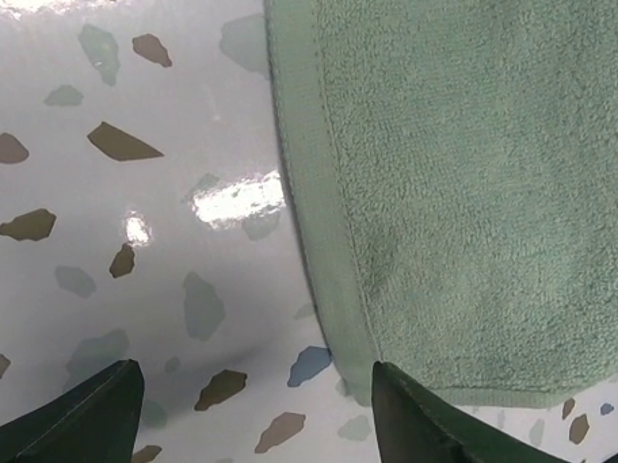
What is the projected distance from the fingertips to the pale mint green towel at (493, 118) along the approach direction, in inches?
2.5 inches
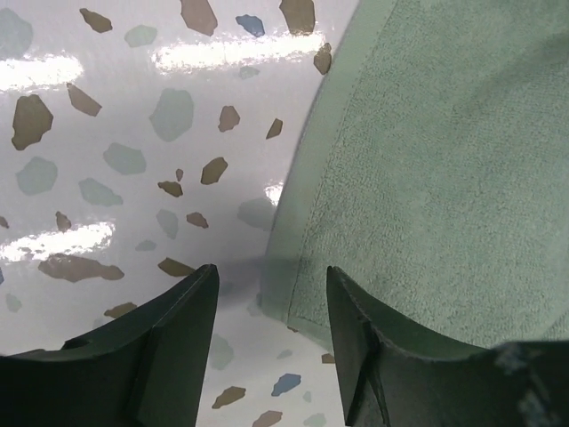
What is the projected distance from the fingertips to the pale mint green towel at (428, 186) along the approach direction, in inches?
2.0 inches
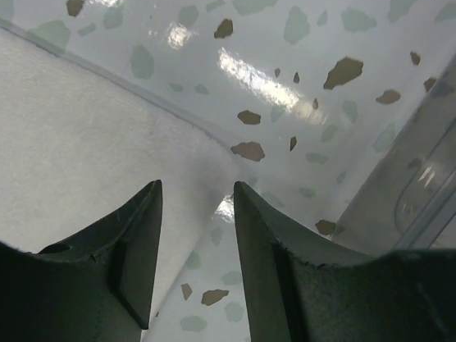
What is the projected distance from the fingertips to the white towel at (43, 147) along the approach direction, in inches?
1.7 inches
